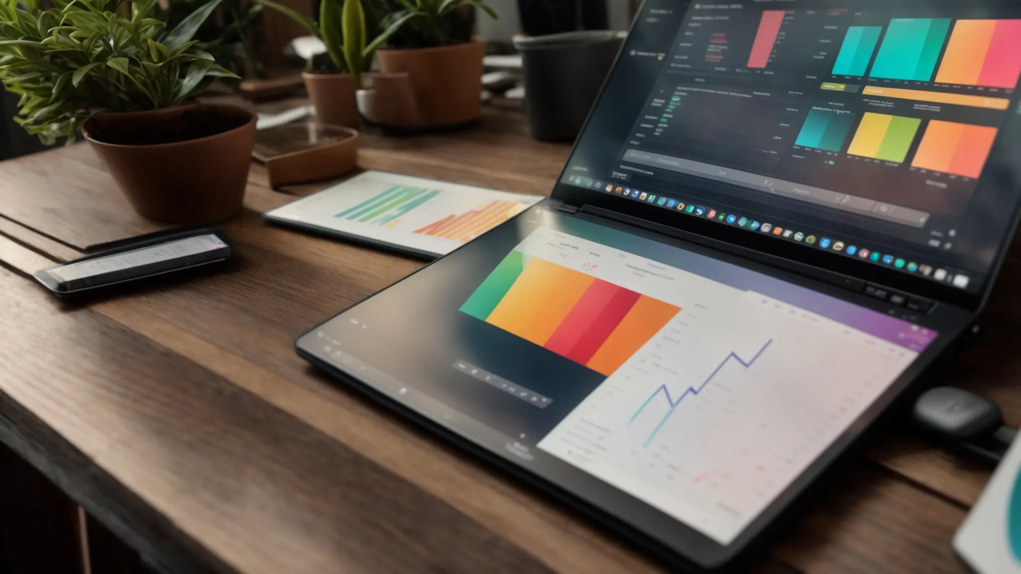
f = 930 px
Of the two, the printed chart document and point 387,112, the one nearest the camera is the printed chart document.
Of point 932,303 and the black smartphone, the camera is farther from the black smartphone.
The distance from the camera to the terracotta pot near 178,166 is 66.9 cm.
